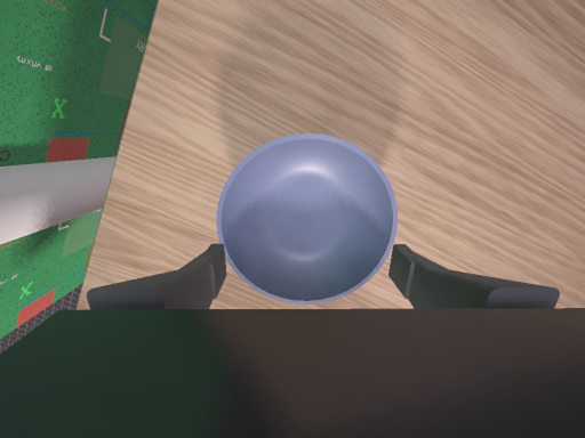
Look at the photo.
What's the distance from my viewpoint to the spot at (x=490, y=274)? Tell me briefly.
Around 20.1 cm.

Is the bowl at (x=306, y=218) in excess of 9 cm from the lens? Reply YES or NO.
YES

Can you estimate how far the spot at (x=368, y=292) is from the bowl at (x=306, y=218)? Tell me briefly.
Around 8.8 cm, point to point.

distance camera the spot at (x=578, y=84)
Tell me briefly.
Close to 15.7 cm.

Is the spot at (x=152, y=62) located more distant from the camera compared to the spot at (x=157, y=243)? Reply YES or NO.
NO

